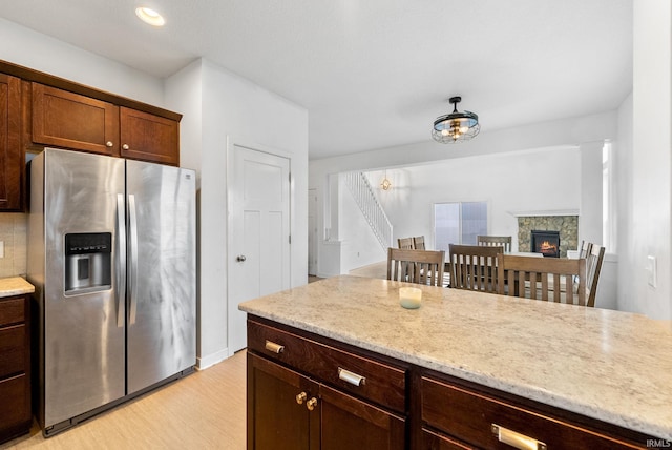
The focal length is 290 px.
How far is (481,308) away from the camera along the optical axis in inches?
52.1

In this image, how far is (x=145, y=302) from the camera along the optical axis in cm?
215

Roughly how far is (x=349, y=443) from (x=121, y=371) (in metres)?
1.87

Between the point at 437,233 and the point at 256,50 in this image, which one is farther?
the point at 437,233

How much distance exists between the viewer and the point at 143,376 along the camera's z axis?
214 centimetres

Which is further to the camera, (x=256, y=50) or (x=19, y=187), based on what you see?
(x=256, y=50)

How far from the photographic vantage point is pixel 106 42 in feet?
7.79

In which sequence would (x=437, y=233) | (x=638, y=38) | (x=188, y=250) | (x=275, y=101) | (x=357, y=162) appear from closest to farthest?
(x=638, y=38)
(x=188, y=250)
(x=275, y=101)
(x=357, y=162)
(x=437, y=233)

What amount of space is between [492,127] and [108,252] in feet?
16.3

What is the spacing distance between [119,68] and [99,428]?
2.91 m

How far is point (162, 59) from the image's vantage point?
2.61 m

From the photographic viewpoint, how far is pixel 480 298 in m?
1.50

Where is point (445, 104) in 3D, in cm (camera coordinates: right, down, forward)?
(137, -150, 361)

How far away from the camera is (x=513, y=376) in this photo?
2.40 ft

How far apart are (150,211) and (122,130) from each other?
30.0 inches

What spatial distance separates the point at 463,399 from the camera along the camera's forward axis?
2.61 feet

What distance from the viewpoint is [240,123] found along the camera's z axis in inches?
114

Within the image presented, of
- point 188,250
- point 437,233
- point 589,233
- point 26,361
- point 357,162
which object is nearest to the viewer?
point 26,361

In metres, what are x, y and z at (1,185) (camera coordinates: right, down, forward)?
(-2.14, -0.25, 1.85)

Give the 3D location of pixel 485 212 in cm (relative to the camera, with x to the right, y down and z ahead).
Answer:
(382, -31, 738)

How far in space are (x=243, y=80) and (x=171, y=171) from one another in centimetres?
128

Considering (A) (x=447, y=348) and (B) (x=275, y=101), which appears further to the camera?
(B) (x=275, y=101)

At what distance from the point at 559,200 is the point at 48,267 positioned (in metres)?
8.11
